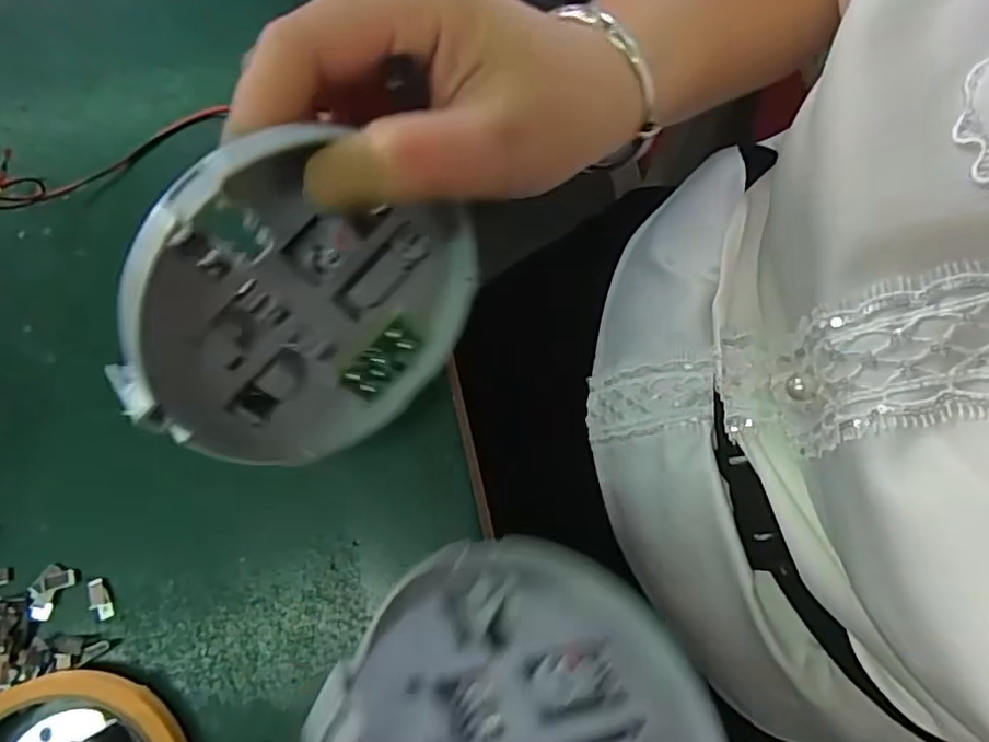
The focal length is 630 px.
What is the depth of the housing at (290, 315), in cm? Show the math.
Edges: (118, 287), (478, 285)
True span ≈ 11.0 cm
Apparent span = √((478 − 118)² + (287 − 285)²) = 360 px
Distance = focal length × true span ÷ apparent span = 630 × 11.0 ÷ 360 = 19.2 cm
